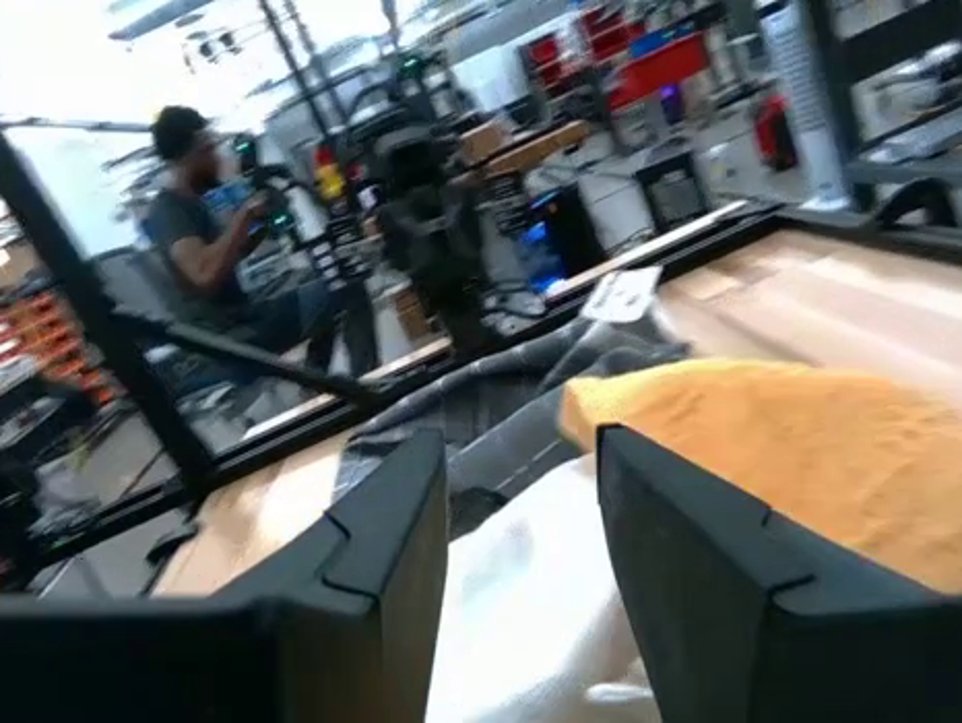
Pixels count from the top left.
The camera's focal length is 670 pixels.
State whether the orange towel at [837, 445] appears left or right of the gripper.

I'd say right.

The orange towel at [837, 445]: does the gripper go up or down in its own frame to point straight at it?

It's down.

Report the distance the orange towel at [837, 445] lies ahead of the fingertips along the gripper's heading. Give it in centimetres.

8.3 cm along the approach axis.

